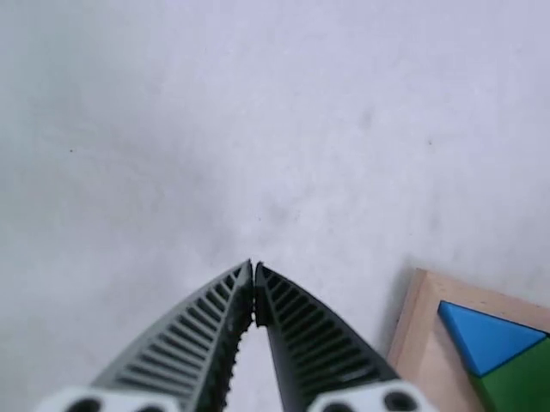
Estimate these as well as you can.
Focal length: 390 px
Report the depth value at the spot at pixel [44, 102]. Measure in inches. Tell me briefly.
5.9 inches from the camera.
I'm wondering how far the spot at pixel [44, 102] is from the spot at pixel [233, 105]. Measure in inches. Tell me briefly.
Roughly 2.8 inches.
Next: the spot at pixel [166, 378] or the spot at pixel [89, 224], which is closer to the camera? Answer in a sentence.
The spot at pixel [166, 378] is nearer.
